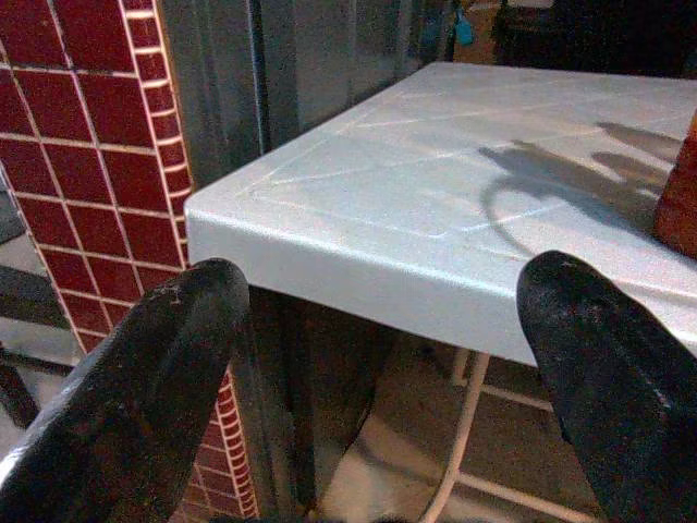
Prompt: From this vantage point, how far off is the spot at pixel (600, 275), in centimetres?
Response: ~9 centimeters

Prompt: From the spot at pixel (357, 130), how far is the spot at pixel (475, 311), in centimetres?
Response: ~25 centimeters

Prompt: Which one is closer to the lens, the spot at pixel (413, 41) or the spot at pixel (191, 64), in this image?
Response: The spot at pixel (191, 64)

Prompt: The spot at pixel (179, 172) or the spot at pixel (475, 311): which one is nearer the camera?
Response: The spot at pixel (475, 311)

